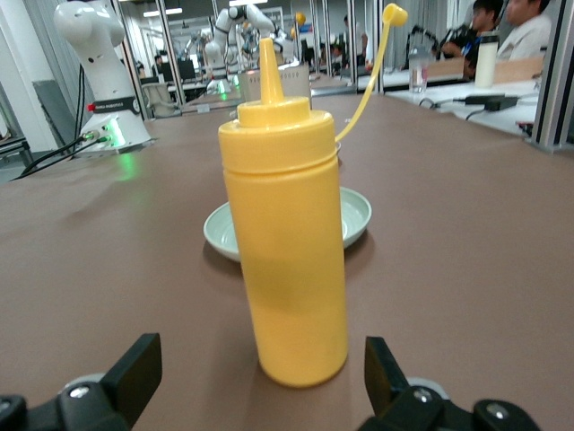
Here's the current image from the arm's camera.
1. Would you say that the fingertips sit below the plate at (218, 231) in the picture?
yep
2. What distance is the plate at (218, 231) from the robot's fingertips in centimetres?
around 26.9 centimeters
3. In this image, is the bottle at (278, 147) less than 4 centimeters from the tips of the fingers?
nope
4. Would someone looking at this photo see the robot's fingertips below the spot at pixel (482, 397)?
nope
